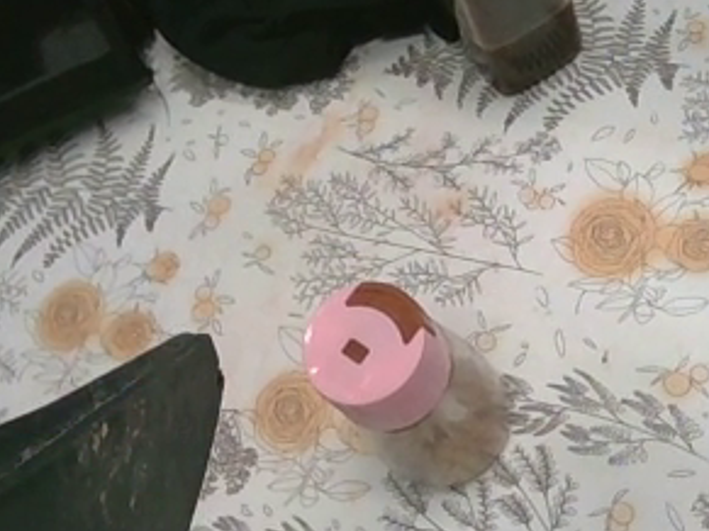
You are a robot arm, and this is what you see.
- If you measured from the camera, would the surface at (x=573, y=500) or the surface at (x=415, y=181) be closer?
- The surface at (x=573, y=500).
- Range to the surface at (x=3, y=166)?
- 23.5 in.
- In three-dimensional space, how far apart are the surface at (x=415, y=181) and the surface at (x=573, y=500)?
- 7.1 in.
